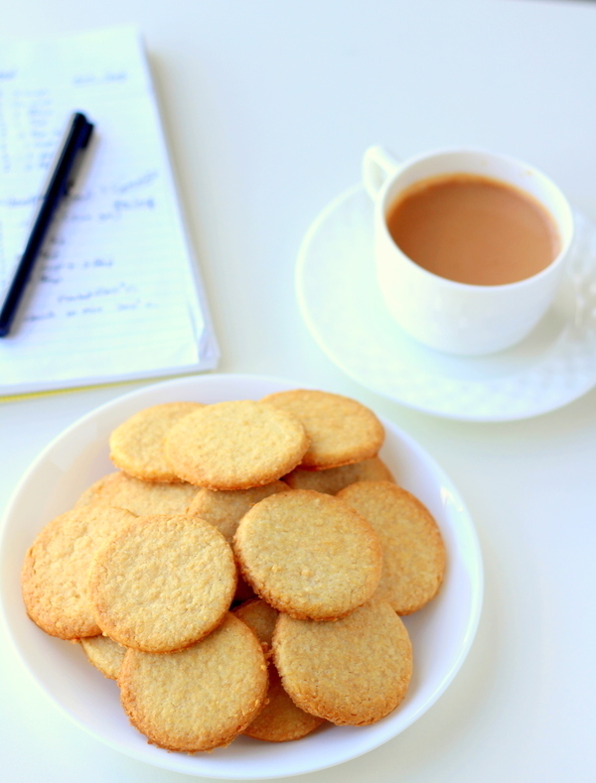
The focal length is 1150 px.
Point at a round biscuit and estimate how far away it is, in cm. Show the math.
Pixel: (309, 555)
Endpoints: (239, 525), (376, 585)
Span in the image = √((376 - 239)² + (585 - 525)²) = 150 px
Physical span ≈ 5.9 cm
Depth = focal length · physical span / span in the image = 1150 · 5.9 / 150 = 45.2 cm
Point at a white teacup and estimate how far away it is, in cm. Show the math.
Pixel: (450, 298)
Endpoints: (416, 157), (502, 347)
Span in the image = √((502 - 416)² + (347 - 157)²) = 209 px
Physical span ≈ 9.7 cm
Depth = focal length · physical span / span in the image = 1150 · 9.7 / 209 = 53.4 cm
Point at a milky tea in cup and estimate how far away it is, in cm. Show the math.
Pixel: (467, 246)
Endpoints: (377, 147), (530, 327)
Span in the image = √((530 - 377)² + (327 - 147)²) = 236 px
Physical span ≈ 11.1 cm
Depth = focal length · physical span / span in the image = 1150 · 11.1 / 236 = 54.1 cm
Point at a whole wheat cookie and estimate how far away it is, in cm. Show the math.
Pixel: (196, 689)
Endpoints: (128, 717), (265, 663)
Span in the image = √((265 - 128)² + (717 - 663)²) = 147 px
Physical span ≈ 5.5 cm
Depth = focal length · physical span / span in the image = 1150 · 5.5 / 147 = 43.0 cm
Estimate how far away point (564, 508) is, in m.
0.533
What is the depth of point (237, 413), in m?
0.497
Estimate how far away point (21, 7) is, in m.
0.671
